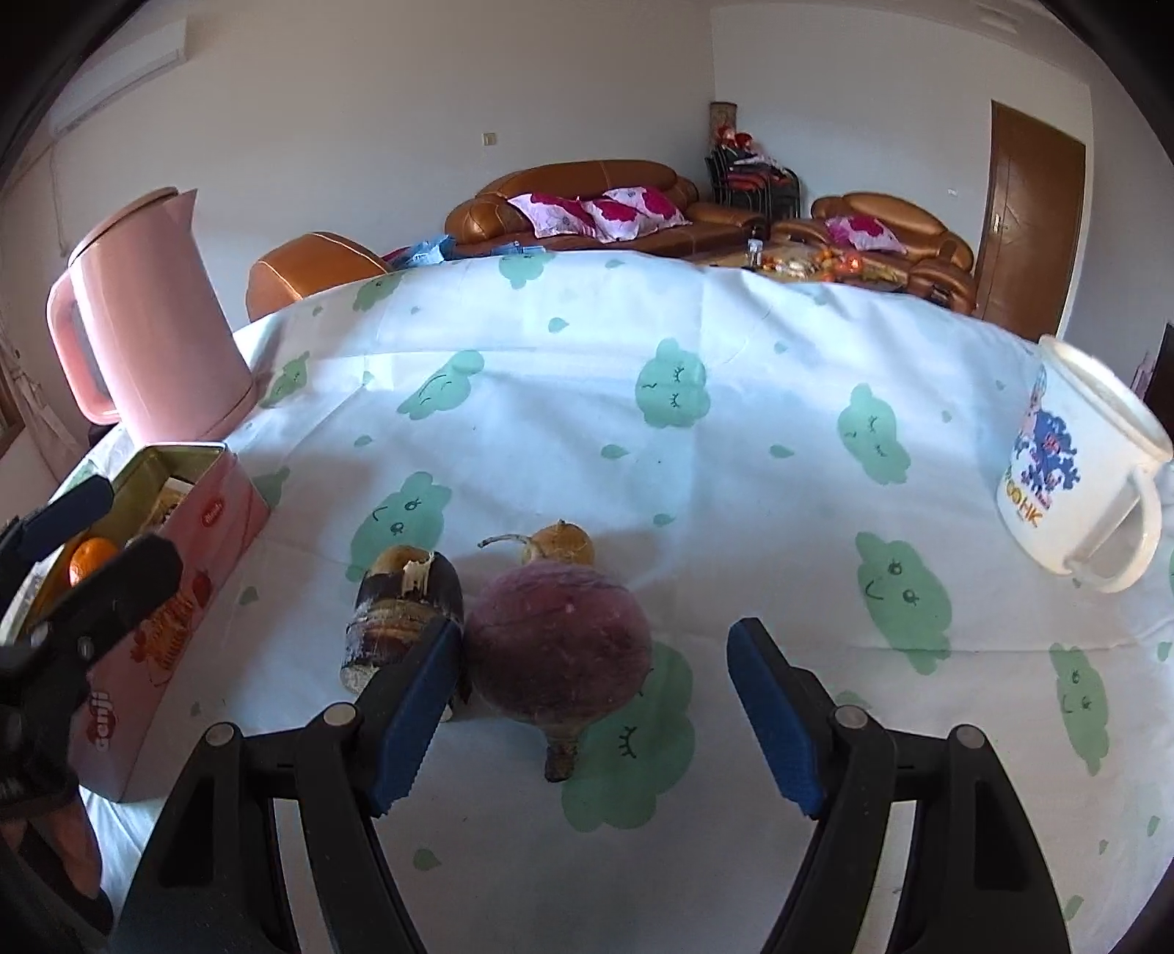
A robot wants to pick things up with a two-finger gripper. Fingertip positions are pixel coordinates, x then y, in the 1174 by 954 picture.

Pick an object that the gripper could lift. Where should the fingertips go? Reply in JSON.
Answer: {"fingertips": [[454, 698], [675, 635]]}

